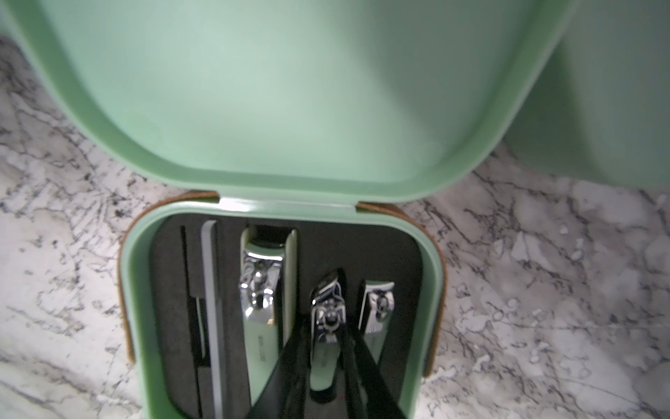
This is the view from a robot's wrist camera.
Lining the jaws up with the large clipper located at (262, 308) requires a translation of 0.023 meters left and 0.022 meters up.
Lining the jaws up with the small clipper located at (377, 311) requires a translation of 0.018 meters right and 0.016 meters up.
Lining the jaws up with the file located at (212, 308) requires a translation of 0.043 meters left and 0.017 meters up.
